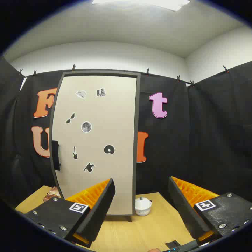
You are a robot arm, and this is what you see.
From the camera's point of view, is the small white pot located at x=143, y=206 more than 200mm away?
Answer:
Yep.
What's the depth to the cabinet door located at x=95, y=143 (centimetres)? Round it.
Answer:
45cm.
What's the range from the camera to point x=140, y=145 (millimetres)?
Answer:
1001mm.
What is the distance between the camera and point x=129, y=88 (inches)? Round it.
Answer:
19in.
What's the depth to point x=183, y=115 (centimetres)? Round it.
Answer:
111cm.
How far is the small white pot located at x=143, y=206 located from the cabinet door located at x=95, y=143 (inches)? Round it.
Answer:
22in.
